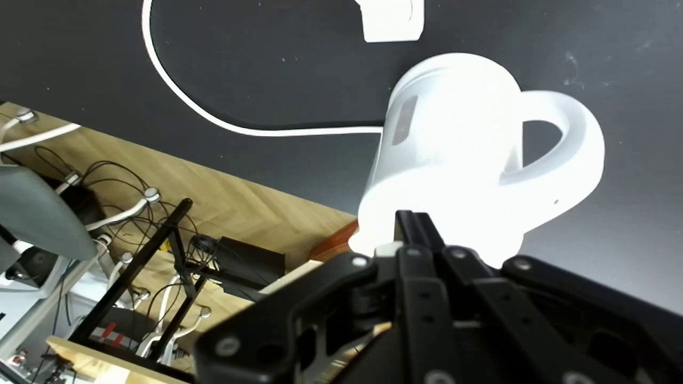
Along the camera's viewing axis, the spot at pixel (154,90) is 517 mm out.
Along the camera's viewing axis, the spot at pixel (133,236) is 2308 mm out.
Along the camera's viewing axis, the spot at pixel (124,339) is 2070 mm out.
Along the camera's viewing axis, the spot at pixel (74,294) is 2827 mm out.
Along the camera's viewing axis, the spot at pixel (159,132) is 568 mm out.
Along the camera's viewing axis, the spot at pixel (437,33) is 370 mm out.
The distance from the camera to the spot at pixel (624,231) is 469 mm.
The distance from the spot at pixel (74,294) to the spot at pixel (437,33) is 3303 mm.
